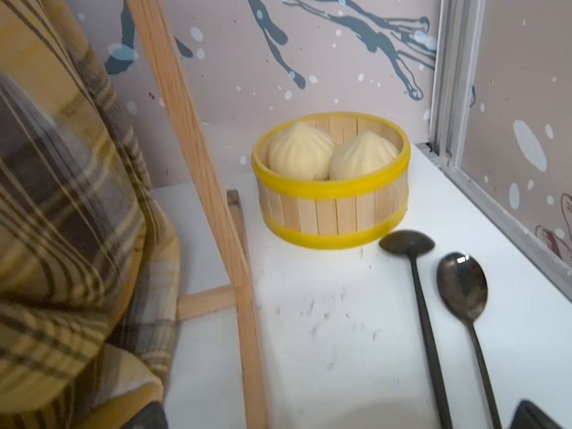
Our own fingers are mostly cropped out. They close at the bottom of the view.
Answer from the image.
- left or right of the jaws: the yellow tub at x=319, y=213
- Left.
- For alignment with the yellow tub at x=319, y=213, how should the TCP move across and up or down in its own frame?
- 1.7 cm left / 4.3 cm down.
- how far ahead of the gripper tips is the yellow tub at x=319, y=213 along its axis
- 21.5 cm.
